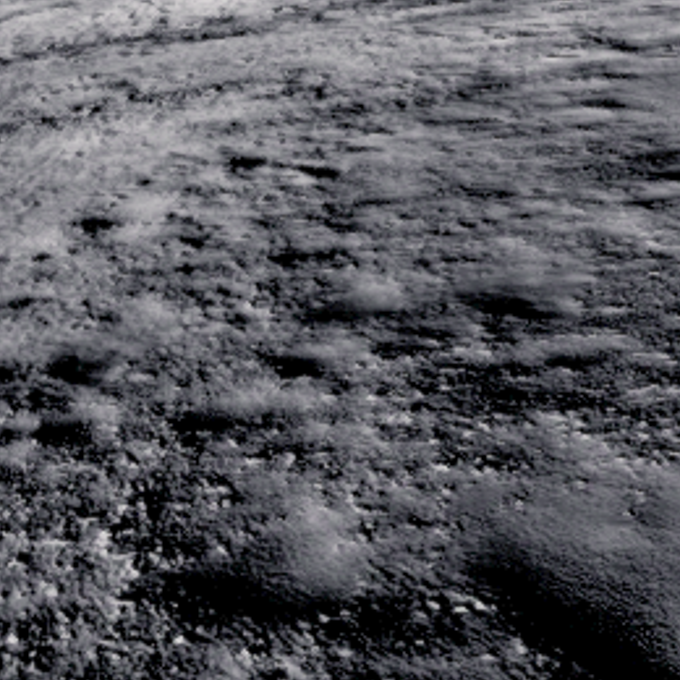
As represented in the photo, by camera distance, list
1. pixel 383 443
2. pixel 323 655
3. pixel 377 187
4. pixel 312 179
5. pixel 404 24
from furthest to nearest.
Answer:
pixel 404 24
pixel 312 179
pixel 377 187
pixel 383 443
pixel 323 655

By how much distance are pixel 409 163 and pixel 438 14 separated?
1704 centimetres

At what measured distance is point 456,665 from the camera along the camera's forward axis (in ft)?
11.3

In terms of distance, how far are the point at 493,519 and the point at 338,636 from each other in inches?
43.3

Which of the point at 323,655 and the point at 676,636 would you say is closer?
the point at 676,636

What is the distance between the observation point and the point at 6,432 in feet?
22.8

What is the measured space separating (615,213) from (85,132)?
15.6 m

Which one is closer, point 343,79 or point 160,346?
point 160,346

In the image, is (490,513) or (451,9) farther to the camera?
(451,9)

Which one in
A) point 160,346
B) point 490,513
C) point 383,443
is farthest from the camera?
point 160,346

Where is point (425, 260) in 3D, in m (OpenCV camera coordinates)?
(0.93, -0.84, 9.02)

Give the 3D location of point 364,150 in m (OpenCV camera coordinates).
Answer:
(0.45, -3.17, 14.38)

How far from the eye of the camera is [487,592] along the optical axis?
3.84m

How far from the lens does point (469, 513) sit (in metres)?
4.48

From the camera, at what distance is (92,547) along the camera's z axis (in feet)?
16.3

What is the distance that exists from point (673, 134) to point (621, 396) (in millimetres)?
7706

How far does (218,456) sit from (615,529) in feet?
9.07

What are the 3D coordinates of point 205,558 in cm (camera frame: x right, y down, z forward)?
(-74, 122, 461)

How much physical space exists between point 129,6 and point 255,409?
53542mm

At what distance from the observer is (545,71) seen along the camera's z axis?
56.8 feet

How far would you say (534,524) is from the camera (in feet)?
14.0

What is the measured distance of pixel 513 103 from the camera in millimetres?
15387

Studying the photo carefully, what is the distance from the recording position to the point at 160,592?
4.41 m
